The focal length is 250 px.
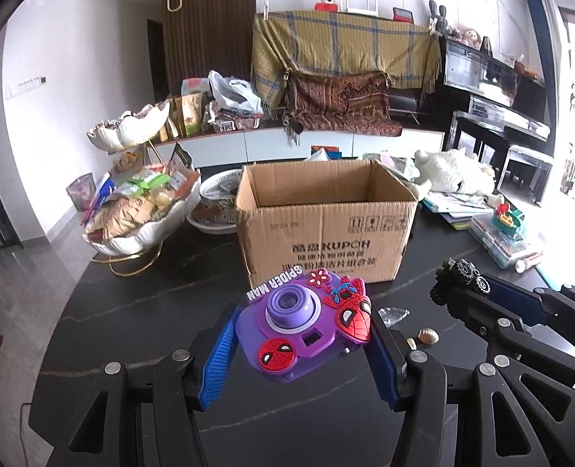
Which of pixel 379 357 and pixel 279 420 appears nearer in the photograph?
pixel 379 357

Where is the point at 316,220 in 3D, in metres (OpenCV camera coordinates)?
(0.035, -0.016, 0.294)

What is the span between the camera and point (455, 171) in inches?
19.68

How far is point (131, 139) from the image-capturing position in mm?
388

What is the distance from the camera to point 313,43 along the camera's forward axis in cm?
119.3

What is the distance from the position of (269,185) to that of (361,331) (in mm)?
349

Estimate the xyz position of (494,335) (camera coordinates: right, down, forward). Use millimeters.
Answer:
(93, 45, 74)

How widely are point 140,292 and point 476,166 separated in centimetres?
84.4

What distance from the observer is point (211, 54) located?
133.1 cm

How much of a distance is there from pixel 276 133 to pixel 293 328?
140.9cm

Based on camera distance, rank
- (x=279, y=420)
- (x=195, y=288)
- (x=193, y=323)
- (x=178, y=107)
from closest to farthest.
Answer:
1. (x=279, y=420)
2. (x=193, y=323)
3. (x=195, y=288)
4. (x=178, y=107)

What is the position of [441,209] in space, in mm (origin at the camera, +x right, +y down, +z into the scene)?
(357, -59, 492)

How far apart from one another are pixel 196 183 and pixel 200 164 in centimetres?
114.9

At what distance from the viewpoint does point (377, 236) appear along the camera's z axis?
31.5cm

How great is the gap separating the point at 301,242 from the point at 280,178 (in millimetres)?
144

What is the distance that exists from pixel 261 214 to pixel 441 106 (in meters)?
1.719

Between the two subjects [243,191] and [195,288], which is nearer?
[243,191]

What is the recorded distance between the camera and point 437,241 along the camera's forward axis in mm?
449

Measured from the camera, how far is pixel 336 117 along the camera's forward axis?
1457 millimetres

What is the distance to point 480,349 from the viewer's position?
251 millimetres

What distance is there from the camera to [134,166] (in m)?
2.315

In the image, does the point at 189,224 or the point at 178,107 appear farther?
the point at 178,107

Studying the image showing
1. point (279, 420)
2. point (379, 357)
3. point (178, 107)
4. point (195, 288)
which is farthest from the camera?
point (178, 107)
